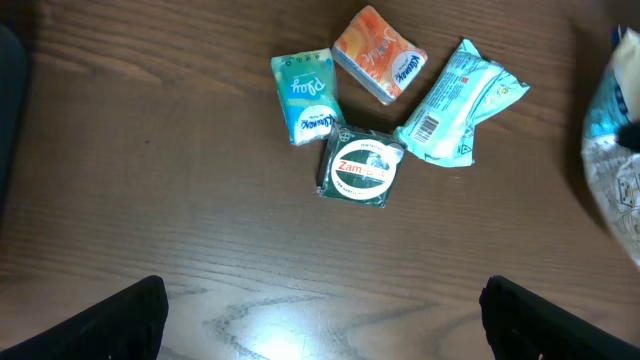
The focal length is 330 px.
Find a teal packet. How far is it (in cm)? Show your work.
Position in the image: (476, 89)
Edges: (424, 159), (497, 63)
Size in the image = √((497 - 424)² + (159 - 63)²) = 121 px
True size ≈ 10.8 cm
Depth = focal length · true size / size in the image = 330 · 10.8 / 121 = 29.5 cm
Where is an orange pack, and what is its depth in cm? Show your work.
Position in the image: (383, 60)
Edges: (347, 29), (410, 82)
Size in the image = √((410 - 347)² + (82 - 29)²) = 82 px
True size ≈ 7.3 cm
Depth = focal length · true size / size in the image = 330 · 7.3 / 82 = 29.4 cm
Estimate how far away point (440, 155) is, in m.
0.295
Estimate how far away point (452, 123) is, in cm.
28.7
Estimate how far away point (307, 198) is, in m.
0.308
